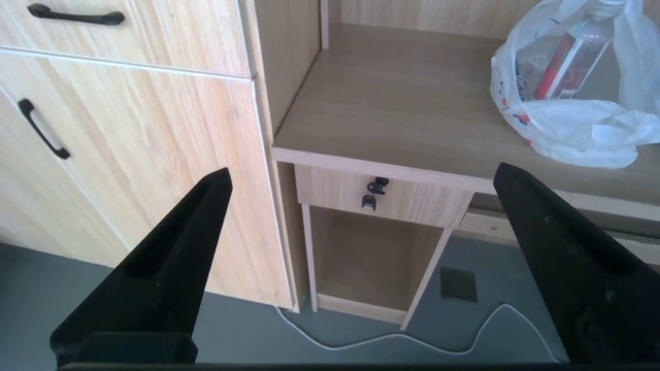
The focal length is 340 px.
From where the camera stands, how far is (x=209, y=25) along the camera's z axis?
377 millimetres

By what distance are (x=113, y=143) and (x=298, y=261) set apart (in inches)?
17.77

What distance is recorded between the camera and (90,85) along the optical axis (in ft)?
1.504

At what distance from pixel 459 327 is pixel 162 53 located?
1.024 metres

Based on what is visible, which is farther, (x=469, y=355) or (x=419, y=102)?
(x=469, y=355)

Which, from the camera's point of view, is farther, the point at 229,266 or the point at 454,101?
the point at 229,266

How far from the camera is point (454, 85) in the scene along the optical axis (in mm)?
643

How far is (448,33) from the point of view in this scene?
2.576 ft

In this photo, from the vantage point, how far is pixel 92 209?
71.9 centimetres

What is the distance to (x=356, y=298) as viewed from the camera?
36.01 inches

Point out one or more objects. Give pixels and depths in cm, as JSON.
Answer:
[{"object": "bag", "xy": [578, 113], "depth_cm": 44.4}, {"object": "small locked drawer", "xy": [376, 194], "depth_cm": 58.9}]

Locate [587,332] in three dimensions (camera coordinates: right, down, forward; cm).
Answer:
(6.4, 3.4, 8.2)

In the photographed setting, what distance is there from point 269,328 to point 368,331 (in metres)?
0.284

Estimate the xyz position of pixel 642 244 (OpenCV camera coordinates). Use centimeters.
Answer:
(49.2, 8.1, 52.6)

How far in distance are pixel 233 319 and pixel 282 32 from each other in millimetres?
816

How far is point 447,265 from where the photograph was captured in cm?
113.6

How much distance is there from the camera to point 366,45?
0.742 meters

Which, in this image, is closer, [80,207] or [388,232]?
[80,207]
